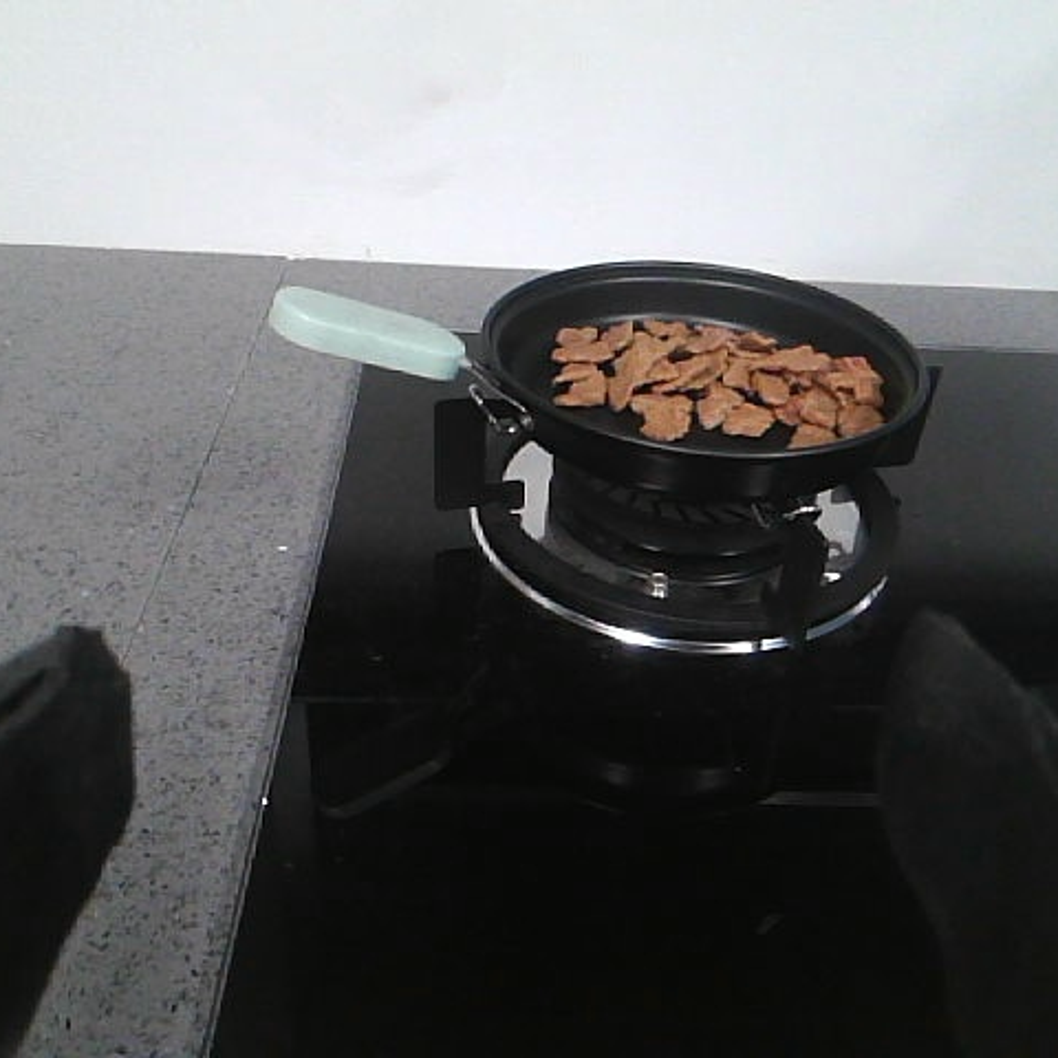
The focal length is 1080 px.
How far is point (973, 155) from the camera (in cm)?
66.0
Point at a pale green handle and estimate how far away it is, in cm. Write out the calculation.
Position in the image: (333, 325)
Endpoints: (271, 308), (463, 359)
Apparent size = sqrt((463 - 271)**2 + (359 - 308)**2) = 199 px
True size ~ 6.3 cm
Depth = focal length * true size / apparent size = 1080 * 6.3 / 199 = 34.2 cm
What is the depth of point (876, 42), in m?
0.620
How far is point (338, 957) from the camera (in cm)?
28.9
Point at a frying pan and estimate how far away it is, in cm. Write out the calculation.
Position in the image: (706, 463)
Endpoints: (269, 320), (923, 414)
Apparent size = sqrt((923 - 269)**2 + (414 - 320)**2) = 661 px
True size ~ 22.2 cm
Depth = focal length * true size / apparent size = 1080 * 22.2 / 661 = 36.3 cm
